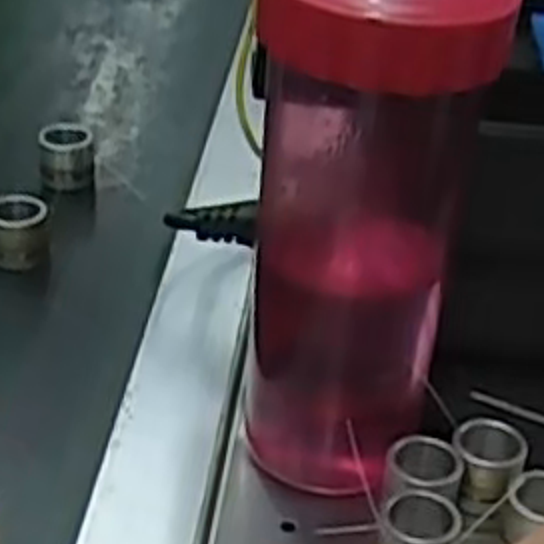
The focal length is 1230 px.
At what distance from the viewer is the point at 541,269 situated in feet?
1.47

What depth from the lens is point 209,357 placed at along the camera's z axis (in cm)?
48.5

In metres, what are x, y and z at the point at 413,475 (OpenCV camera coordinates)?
(0.045, 0.065, 0.389)

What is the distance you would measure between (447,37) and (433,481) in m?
0.14

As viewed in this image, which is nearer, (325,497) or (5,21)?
(325,497)

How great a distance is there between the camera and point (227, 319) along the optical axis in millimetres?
502

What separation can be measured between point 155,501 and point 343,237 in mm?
110

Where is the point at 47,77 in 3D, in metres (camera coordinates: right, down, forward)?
(-0.131, -0.113, 0.741)

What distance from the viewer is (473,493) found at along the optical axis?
0.40 m

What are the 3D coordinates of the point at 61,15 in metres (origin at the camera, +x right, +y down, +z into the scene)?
(-0.139, -0.169, 0.840)

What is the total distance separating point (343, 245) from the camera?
1.400 feet

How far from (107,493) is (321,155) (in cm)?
13.2

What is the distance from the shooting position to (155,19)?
0.88m

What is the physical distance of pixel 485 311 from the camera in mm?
458

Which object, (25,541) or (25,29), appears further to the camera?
(25,29)

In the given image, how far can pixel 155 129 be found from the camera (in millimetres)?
683

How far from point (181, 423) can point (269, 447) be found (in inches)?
1.44

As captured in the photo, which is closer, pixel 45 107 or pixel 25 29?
pixel 45 107

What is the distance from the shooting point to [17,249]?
528 millimetres

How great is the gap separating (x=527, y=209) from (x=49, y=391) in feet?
0.63

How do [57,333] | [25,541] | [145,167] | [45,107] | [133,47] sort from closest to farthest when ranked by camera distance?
[25,541] → [57,333] → [145,167] → [45,107] → [133,47]

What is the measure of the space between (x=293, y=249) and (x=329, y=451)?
7.2 cm

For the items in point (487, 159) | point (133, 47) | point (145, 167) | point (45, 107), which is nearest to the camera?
point (487, 159)
